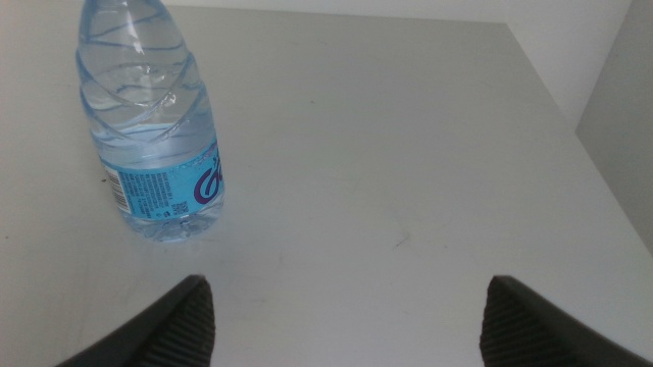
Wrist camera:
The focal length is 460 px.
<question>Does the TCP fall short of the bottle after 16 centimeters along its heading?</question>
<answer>No.</answer>
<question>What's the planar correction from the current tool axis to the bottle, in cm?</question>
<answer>9.4 centimeters to the left / 2.8 centimeters up.</answer>
